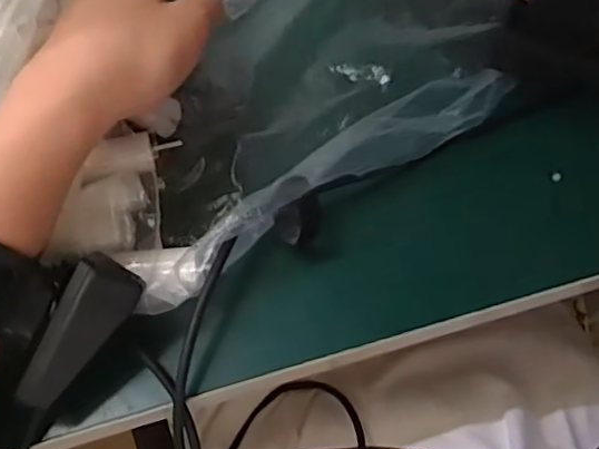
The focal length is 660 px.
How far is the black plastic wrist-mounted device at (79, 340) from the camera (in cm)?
28.9
